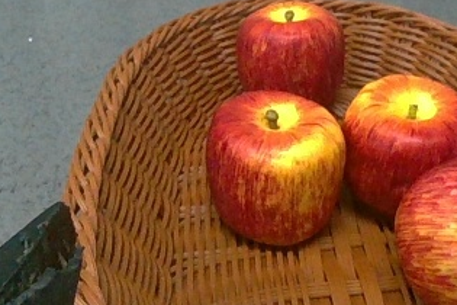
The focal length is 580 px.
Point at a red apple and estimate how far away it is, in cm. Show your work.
Pixel: (274, 144)
Edges: (275, 92), (275, 244)
Size in pixels = 244 - 92 = 152 px
Actual size ≈ 7.5 cm
Distance = focal length × actual size / size in pixels = 580 × 7.5 / 152 = 28.6 cm
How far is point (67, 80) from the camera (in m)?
0.45
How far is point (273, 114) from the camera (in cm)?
28.1
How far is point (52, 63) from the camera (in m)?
0.47
